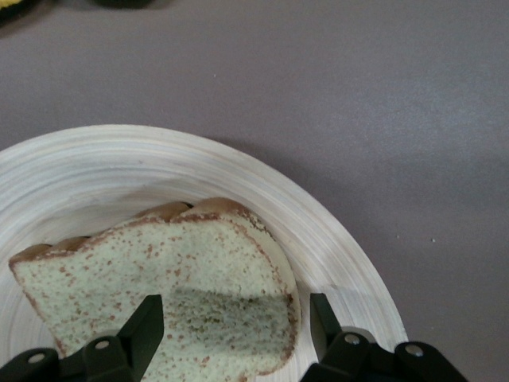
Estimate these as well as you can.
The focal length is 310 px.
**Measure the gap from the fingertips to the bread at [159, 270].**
1.7 inches

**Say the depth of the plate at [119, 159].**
5.9 inches

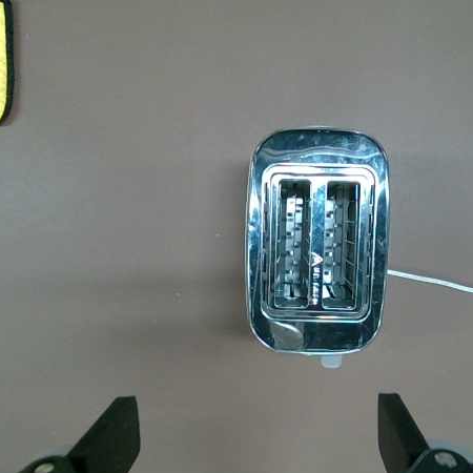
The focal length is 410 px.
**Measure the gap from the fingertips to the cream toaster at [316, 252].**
11.4 inches

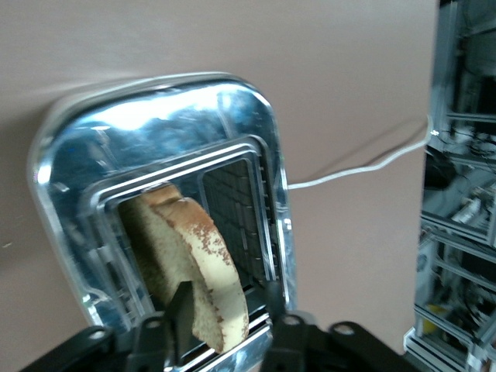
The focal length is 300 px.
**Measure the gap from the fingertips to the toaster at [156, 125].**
4.0 inches

